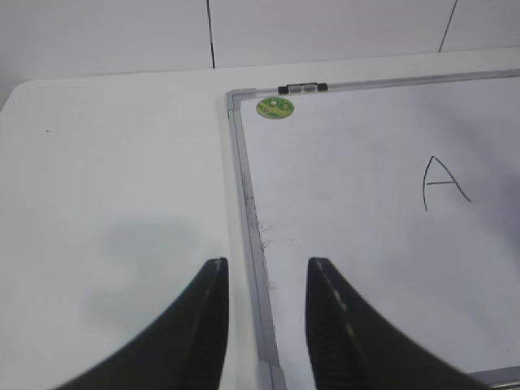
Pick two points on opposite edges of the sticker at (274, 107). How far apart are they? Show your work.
True size ≈ 5.3 cm
Endpoints: (257, 107), (293, 107)
Size in the image = 293 - 257 = 36 px
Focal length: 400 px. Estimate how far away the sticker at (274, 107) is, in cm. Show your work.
Distance from the camera = focal length × true size / size in the image = 400 × 5.3 / 36 = 58.9 cm
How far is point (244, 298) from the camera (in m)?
0.376
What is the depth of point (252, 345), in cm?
34.6
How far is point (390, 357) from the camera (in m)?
0.069
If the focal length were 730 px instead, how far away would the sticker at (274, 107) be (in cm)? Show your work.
Distance from the camera = focal length × true size / size in the image = 730 × 5.3 / 36 = 107.5 cm
